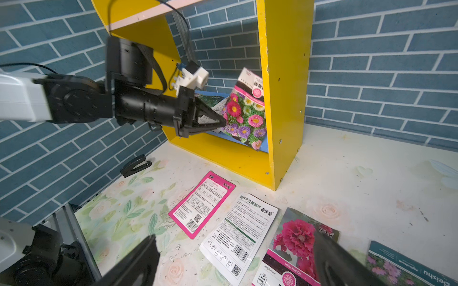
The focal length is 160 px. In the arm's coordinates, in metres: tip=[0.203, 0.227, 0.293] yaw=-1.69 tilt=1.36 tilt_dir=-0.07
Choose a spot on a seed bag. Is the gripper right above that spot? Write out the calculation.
Seed bag: pixel (245, 113)
Going straight down, the gripper lands: below the picture
Offset right in the picture ≈ 0.013 m
Offset up in the picture ≈ 0.292 m
Picture right, in the arm's axes = (cos(yaw), sin(yaw)) = (cos(-1.69), sin(-1.69)) = (-0.119, -0.993)
Picture up, in the arm's axes = (-sin(yaw), cos(yaw)) = (0.993, -0.119)
Move = offset right × picture right + offset up × picture up = 0.013 × (-0.119, -0.993) + 0.292 × (0.993, -0.119) = (0.288, -0.048) m
New position = tip + move = (0.203, 0.227) + (0.288, -0.048) = (0.491, 0.179) m
Distance to move = √(0.288² + (-0.048)²) = 0.292 m
Lined up (within 0.02 m)? 0.292 ≥ 0.02, so no
